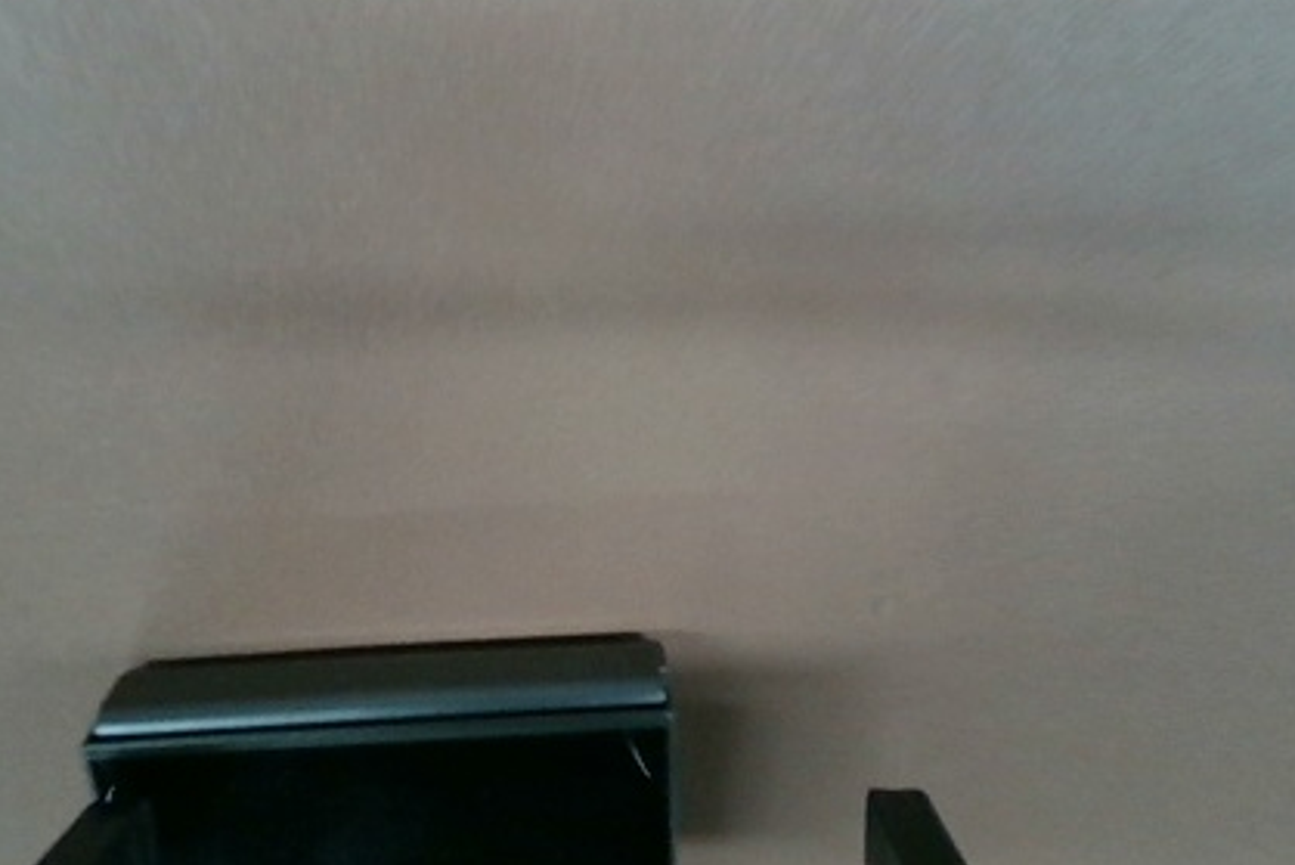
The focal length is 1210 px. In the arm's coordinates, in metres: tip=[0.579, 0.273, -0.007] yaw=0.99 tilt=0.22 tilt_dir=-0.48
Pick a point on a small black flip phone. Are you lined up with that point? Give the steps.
Small black flip phone: at (398, 847)
Spot straight below the gripper: (516, 818)
Offset right in the image ≈ -0.014 m
Offset up in the image ≈ 0.007 m, ignoring height (the point only appears below the landing spot because of the viewpoint)
Image right, in the arm's axes = (cos(yaw), sin(yaw)) = (cos(0.99), sin(0.99)) = (0.549, 0.836)
Image up, in the arm's axes = (-sin(yaw), cos(yaw)) = (-0.836, 0.549)
Move = offset right · image right + offset up · image up = -0.014 · (0.549, 0.836) + 0.007 · (-0.836, 0.549) = (-0.014, -0.008) m
New position = tip + move = (0.579, 0.273) + (-0.014, -0.008) = (0.565, 0.265) m
Distance to move = √((-0.014)² + (-0.008)²) = 0.016 m
Lined up (within 0.02 m)? 0.016 < 0.02, so yes
